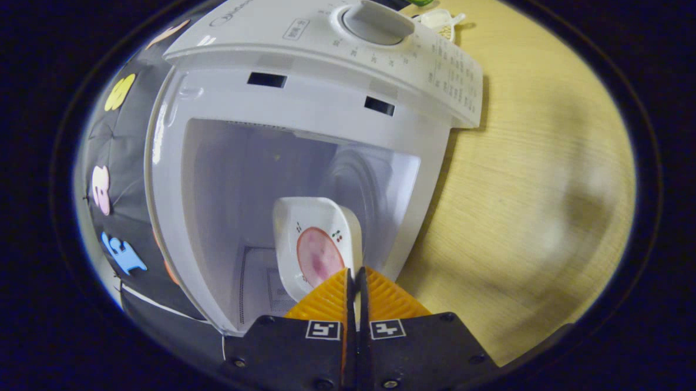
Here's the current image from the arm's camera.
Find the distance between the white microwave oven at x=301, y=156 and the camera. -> Approximately 15.7 in.
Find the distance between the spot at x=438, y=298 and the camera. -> Approximately 6.2 in.
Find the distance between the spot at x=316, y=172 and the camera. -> Approximately 16.7 in.
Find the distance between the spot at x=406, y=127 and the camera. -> Approximately 5.2 in.
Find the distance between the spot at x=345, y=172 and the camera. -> Approximately 11.7 in.
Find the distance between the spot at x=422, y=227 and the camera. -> Approximately 8.0 in.
